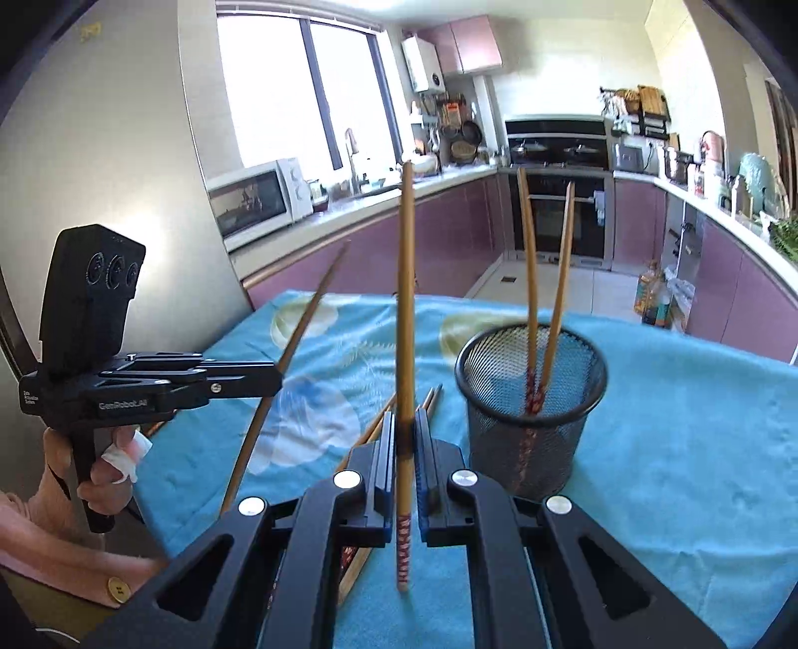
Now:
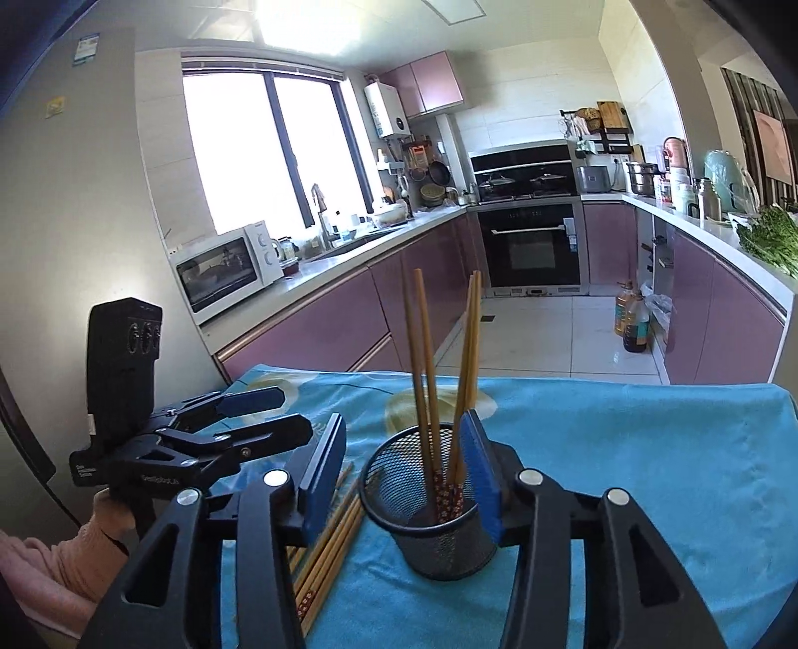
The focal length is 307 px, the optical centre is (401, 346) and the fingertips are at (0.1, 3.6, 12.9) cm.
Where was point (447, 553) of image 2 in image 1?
[524, 462]
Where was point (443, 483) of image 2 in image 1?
[534, 386]
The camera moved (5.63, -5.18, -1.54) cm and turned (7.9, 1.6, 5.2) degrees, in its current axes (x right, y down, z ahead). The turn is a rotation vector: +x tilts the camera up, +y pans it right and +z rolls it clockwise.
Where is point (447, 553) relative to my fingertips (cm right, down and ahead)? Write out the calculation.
Match in image 1: (524, 462)
Lens distortion: too large to triangulate
Estimated depth ≈ 16.4 cm
Right of the camera ≈ 3.0 cm
Down from the camera ≈ 13.4 cm
Offset = (right, down, depth) - fingertips = (3.0, 13.4, 16.4) - (0.1, 3.6, 12.9) = (2.9, 9.8, 3.5) cm
Would closing now pinch that exact spot? no
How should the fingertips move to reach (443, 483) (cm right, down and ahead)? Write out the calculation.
Match in image 1: (534, 386)
Lens distortion: too large to triangulate
Estimated depth ≈ 19.7 cm
Right of the camera ≈ 2.9 cm
Down from the camera ≈ 9.5 cm
Offset = (right, down, depth) - fingertips = (2.9, 9.5, 19.7) - (0.1, 3.6, 12.9) = (2.8, 5.9, 6.8) cm
Would closing now pinch that exact spot? no
